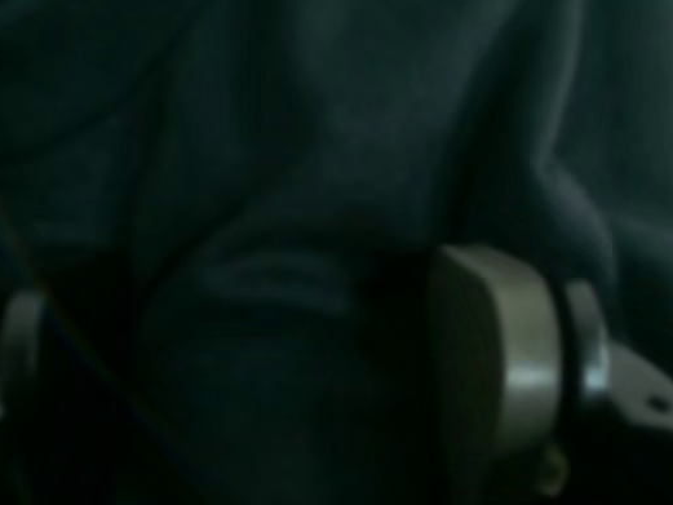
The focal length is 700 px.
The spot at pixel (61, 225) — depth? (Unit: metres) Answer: 0.104 metres.
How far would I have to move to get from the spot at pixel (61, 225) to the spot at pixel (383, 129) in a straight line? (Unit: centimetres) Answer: Roughly 5.0 centimetres.
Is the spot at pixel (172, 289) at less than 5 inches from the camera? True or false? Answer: True.
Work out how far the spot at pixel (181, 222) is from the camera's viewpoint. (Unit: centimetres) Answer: It's about 10.6 centimetres away.
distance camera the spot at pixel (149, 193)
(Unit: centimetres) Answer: About 10.6 centimetres from the camera.
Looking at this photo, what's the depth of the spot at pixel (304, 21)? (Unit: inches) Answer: 4.2 inches or so.
